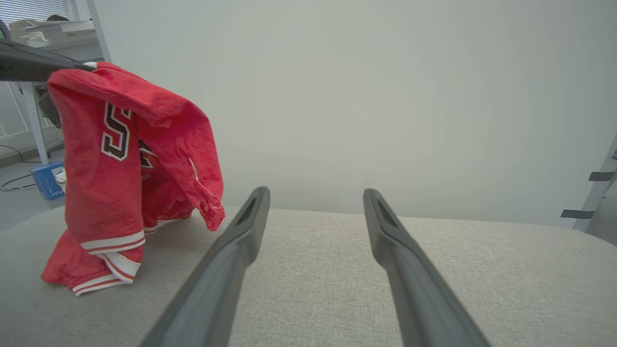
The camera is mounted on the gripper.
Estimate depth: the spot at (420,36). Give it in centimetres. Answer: around 44 cm
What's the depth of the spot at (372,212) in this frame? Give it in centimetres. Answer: around 9 cm
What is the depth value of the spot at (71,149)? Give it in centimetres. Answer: around 21 cm
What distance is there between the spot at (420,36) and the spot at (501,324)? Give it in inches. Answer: around 18 in
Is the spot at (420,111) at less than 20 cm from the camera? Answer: no
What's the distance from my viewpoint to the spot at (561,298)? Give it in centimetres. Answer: around 23 cm
